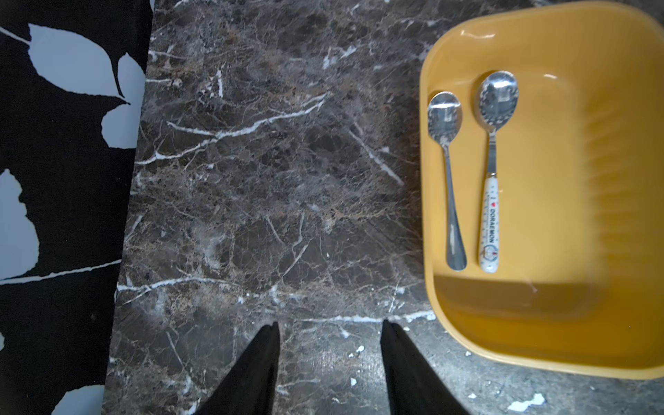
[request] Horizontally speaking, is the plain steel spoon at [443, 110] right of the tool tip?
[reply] Yep.
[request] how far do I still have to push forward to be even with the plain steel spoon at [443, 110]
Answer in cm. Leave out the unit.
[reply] 17.7
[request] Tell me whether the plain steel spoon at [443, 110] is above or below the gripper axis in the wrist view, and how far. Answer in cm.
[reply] up: 6.0
